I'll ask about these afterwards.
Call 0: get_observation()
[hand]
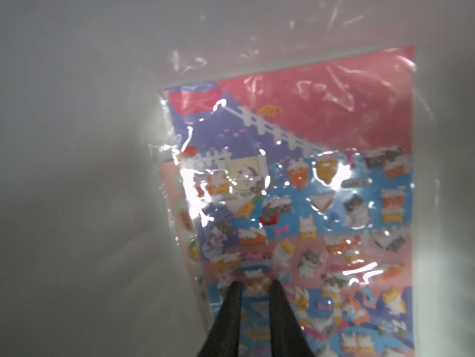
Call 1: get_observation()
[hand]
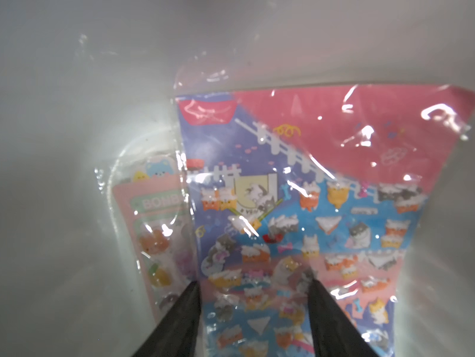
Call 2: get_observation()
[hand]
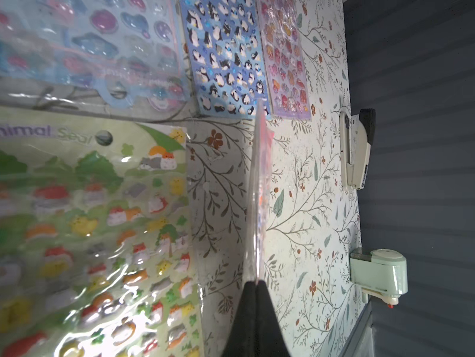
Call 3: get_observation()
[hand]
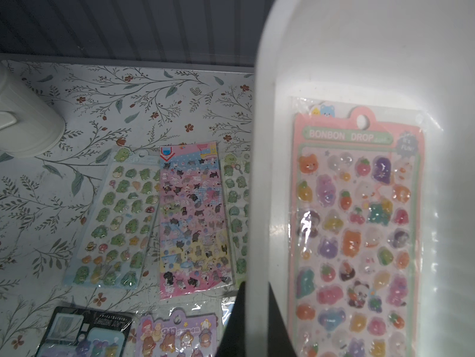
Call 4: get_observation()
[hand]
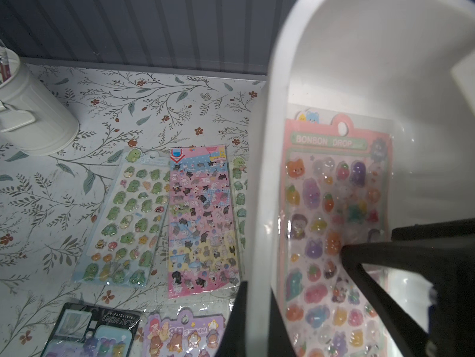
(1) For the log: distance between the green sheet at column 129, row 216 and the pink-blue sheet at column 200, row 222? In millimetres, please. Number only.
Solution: 104
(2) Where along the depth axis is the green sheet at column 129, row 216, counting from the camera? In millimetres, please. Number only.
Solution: 311
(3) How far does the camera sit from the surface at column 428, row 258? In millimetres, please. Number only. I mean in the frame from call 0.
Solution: 91
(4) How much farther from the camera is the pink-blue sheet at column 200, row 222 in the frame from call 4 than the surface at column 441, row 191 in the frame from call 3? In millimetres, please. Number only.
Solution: 184
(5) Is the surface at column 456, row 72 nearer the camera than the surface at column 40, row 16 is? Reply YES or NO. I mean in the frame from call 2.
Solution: NO
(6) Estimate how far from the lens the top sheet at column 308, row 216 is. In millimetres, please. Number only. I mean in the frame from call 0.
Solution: 90
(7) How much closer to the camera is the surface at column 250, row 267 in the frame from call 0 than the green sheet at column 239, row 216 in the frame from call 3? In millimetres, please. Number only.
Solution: 213
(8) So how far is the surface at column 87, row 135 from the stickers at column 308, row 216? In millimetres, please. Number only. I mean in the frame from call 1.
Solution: 94
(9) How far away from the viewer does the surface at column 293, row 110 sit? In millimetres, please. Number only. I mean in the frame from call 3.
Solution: 116
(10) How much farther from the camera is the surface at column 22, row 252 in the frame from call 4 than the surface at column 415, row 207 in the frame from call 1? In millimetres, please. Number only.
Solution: 203
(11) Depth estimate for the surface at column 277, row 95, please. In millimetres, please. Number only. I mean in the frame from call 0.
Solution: 82
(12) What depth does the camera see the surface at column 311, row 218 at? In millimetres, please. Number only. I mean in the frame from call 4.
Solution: 124
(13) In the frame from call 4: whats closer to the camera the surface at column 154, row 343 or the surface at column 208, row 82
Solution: surface at column 154, row 343
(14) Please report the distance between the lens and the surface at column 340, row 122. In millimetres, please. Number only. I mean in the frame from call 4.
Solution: 123
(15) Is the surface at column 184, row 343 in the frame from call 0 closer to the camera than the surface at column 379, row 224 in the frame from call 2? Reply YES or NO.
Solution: YES
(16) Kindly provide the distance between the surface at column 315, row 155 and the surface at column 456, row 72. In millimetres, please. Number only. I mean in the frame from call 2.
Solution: 344
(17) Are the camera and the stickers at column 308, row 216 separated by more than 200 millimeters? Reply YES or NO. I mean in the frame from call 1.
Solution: NO
